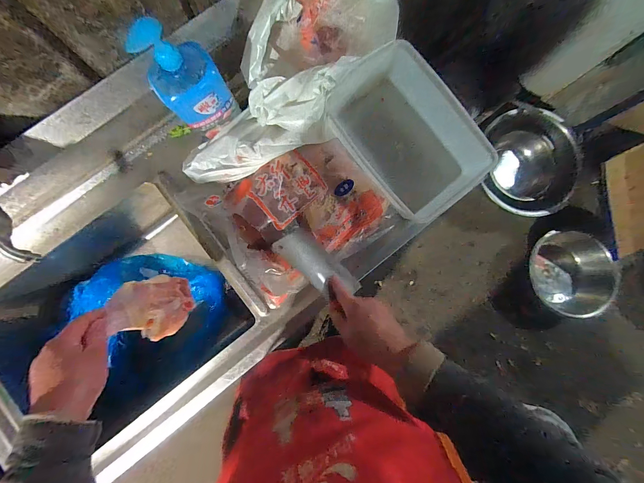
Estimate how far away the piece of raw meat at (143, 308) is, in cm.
49.9
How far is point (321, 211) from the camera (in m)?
0.56
